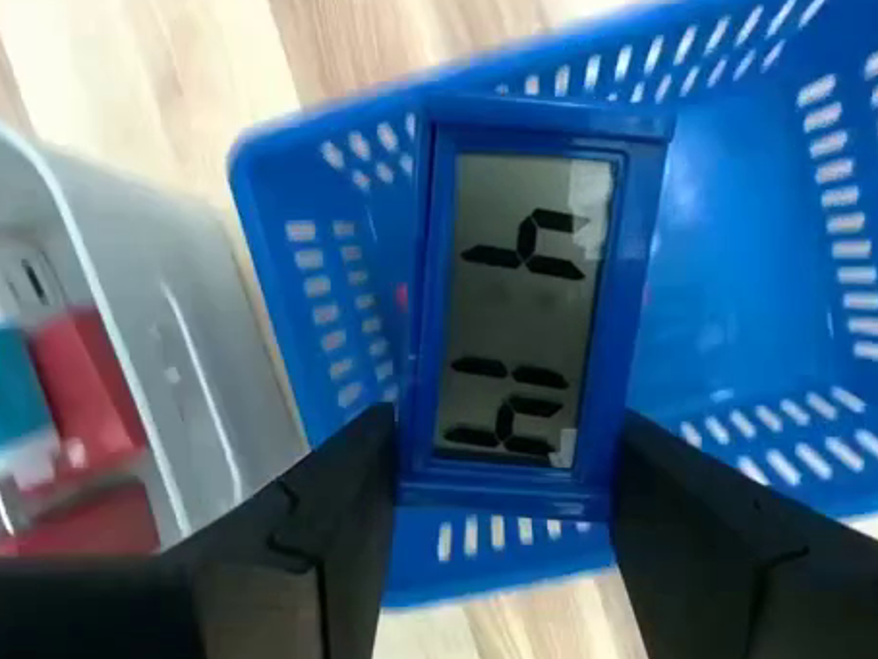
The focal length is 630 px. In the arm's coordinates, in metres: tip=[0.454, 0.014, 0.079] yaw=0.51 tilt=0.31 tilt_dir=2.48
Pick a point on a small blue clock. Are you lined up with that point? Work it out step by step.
Small blue clock: pixel (526, 321)
Going straight down, the gripper lands at: (500, 431)
Error right in the picture: about 0.005 m
Error up in the picture: about 0.020 m
Picture right, in the arm's axes = (cos(yaw), sin(yaw)) = (cos(0.51), sin(0.51)) = (0.873, 0.488)
Picture up, in the arm's axes = (-sin(yaw), cos(yaw)) = (-0.488, 0.873)
Move = error right * picture right + error up * picture up = 0.005 * (0.873, 0.488) + 0.020 * (-0.488, 0.873) = (-0.005, 0.020) m
Target = tip + move = (0.454, 0.014) + (-0.005, 0.020) = (0.449, 0.034) m
Distance to move = sqrt((-0.005)^2 + 0.020^2) = 0.021 m
Lined up (within 0.02 m)? 0.021 >= 0.02, so no
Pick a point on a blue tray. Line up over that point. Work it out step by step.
Blue tray: pixel (826, 263)
Going straight down, the gripper lands at: (500, 431)
Error right in the picture: about 0.089 m
Error up in the picture: about 0.030 m
Picture right, in the arm's axes = (cos(yaw), sin(yaw)) = (cos(0.51), sin(0.51)) = (0.873, 0.488)
Picture up, in the arm's axes = (-sin(yaw), cos(yaw)) = (-0.488, 0.873)
Move = error right * picture right + error up * picture up = 0.089 * (0.873, 0.488) + 0.030 * (-0.488, 0.873) = (0.063, 0.070) m
Target = tip + move = (0.454, 0.014) + (0.063, 0.070) = (0.517, 0.084) m
Distance to move = sqrt(0.063^2 + 0.070^2) = 0.094 m
Lined up already (within 0.02 m)? 0.094 >= 0.02, so no
